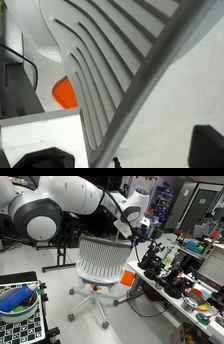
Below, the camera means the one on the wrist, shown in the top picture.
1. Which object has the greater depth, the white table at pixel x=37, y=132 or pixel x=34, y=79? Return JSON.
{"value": "pixel x=34, y=79"}
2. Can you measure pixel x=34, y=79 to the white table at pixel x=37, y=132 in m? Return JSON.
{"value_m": 0.73}
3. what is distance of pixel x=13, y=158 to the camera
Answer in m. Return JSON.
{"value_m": 0.69}
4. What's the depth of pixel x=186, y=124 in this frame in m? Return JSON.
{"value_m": 2.01}
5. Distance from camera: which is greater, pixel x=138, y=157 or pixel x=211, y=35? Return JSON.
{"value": "pixel x=138, y=157"}
